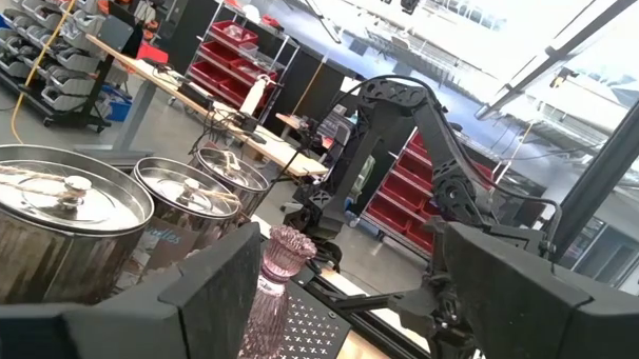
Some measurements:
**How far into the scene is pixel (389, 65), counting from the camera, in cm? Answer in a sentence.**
Measured from the camera, pixel (389, 65) is 433.8 cm away.

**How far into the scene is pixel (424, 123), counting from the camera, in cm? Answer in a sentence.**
Measured from the camera, pixel (424, 123) is 57.2 cm away.

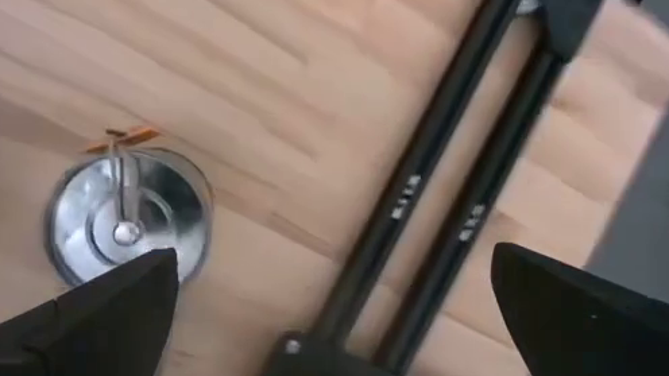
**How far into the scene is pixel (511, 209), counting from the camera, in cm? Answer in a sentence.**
Measured from the camera, pixel (511, 209) is 34.6 cm away.

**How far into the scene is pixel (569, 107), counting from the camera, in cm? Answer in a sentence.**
Measured from the camera, pixel (569, 107) is 35.2 cm away.

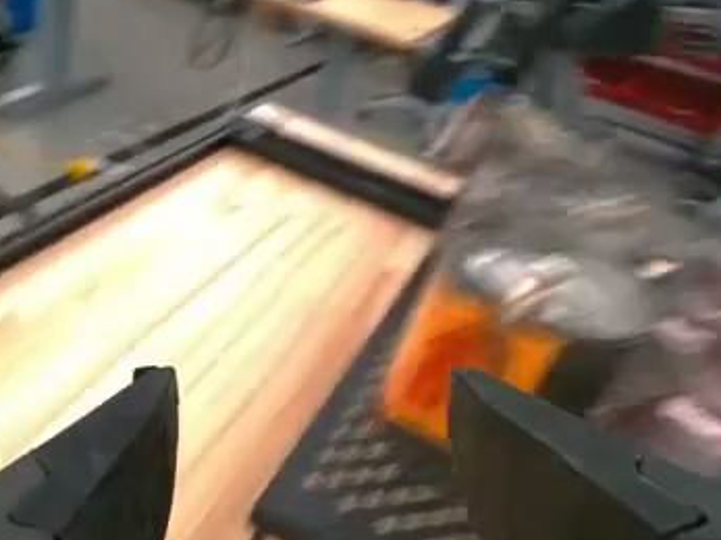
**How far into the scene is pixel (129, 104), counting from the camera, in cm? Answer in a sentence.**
Measured from the camera, pixel (129, 104) is 300.9 cm away.

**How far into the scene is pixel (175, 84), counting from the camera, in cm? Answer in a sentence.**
Measured from the camera, pixel (175, 84) is 335.6 cm away.

